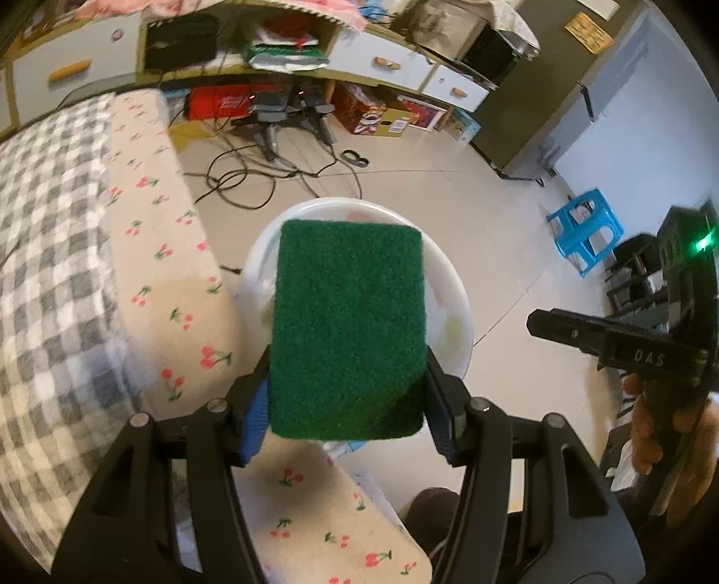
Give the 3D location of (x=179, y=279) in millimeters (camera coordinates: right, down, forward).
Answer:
(-101, -2, 143)

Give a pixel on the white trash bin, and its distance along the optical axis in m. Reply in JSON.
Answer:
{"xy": [454, 287], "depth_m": 0.235}

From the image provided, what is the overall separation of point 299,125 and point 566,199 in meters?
3.021

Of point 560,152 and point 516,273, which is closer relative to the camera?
point 516,273

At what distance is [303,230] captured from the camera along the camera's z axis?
0.335ft

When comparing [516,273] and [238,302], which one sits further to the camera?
[516,273]

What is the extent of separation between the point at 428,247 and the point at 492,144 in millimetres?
1557

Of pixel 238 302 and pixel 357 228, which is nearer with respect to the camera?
pixel 357 228

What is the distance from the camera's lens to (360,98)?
2.691ft

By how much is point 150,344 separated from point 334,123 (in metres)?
1.008

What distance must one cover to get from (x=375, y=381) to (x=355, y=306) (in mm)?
28

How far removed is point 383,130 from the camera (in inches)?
37.71

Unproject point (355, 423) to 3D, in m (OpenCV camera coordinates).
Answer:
(0.003, 0.051, 0.090)

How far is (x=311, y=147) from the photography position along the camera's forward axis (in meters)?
0.775

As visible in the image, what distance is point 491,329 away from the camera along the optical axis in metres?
0.691

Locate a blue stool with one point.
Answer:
[583,229]

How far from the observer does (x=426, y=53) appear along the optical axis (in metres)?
0.750

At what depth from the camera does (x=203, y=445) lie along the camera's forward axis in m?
0.055

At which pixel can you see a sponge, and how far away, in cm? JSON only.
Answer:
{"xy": [349, 328], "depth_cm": 9.6}

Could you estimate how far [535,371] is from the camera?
687mm
